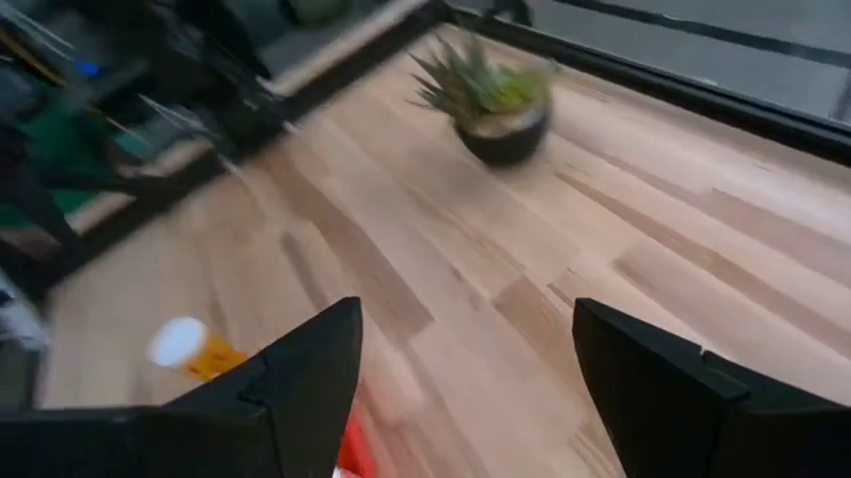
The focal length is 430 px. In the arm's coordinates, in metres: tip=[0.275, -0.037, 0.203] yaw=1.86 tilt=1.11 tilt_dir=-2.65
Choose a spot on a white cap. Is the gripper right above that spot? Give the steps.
White cap: pixel (181, 336)
Going straight down, the gripper lands: below the image
Gap right in the image ≈ -0.302 m
Gap up in the image ≈ 0.119 m
Image right, in the arm's axes = (cos(yaw), sin(yaw)) = (cos(1.86), sin(1.86)) = (-0.285, 0.958)
Image up, in the arm's axes = (-sin(yaw), cos(yaw)) = (-0.958, -0.285)
Move = gap right × image right + gap up × image up = -0.302 × (-0.285, 0.958) + 0.119 × (-0.958, -0.285) = (-0.028, -0.323) m
Target = tip + move = (0.275, -0.037) + (-0.028, -0.323) = (0.247, -0.360) m
Length of the move = √((-0.028)² + (-0.323)²) = 0.324 m
Lined up (within 0.02 m)? 0.324 ≥ 0.02, so no
